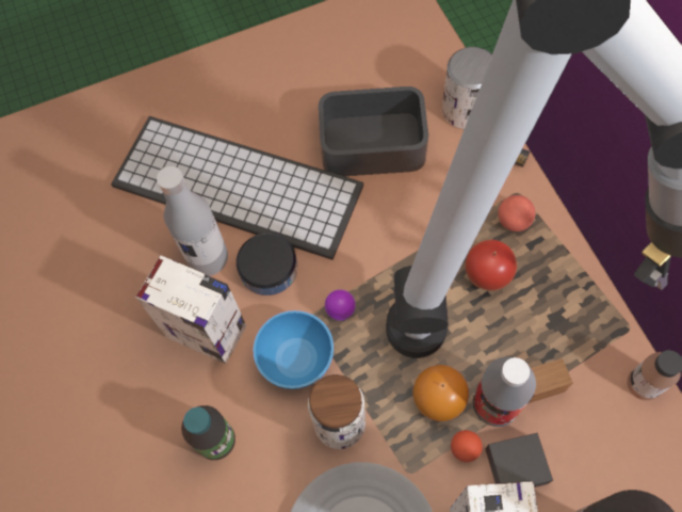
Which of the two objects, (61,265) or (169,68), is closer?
(61,265)

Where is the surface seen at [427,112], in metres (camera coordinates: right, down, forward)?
(0.136, -0.224, 1.211)

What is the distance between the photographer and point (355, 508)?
38.20 inches

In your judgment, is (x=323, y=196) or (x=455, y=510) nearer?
(x=455, y=510)

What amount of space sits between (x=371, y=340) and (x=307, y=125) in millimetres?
365

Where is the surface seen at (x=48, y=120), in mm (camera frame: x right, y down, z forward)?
(-465, -216, 1233)

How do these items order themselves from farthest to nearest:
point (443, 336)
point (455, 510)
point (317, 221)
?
point (317, 221)
point (443, 336)
point (455, 510)

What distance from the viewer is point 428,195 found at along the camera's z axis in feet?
3.78

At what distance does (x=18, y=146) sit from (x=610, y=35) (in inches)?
39.51

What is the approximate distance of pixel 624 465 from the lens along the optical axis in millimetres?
983

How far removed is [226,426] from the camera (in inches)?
37.46

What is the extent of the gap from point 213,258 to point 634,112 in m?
0.78

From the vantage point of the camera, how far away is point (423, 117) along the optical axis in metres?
1.13

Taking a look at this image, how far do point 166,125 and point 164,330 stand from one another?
34.5cm

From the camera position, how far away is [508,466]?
0.95 metres

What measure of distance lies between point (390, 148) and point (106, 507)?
0.61m

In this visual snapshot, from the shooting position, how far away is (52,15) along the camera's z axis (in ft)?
7.83

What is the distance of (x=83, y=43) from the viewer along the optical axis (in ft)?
7.67

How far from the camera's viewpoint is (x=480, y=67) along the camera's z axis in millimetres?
1108

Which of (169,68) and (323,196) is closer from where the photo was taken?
(323,196)

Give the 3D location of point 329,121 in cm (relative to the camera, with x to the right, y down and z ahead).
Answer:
(-1.7, -21.0, 120.8)

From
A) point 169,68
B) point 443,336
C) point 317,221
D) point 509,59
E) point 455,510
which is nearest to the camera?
point 509,59

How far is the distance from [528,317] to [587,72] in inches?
23.75
